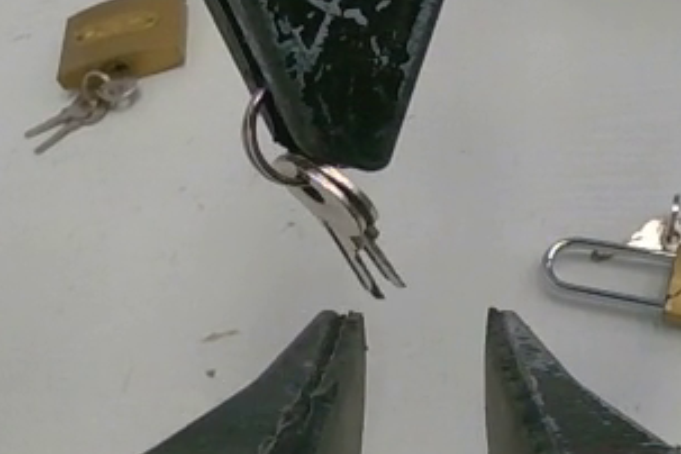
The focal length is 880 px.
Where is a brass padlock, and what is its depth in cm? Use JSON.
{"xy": [129, 37], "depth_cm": 45.7}
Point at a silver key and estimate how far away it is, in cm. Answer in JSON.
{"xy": [327, 194], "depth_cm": 11.7}
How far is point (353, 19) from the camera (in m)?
0.11
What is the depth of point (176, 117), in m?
0.44
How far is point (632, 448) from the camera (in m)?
0.09
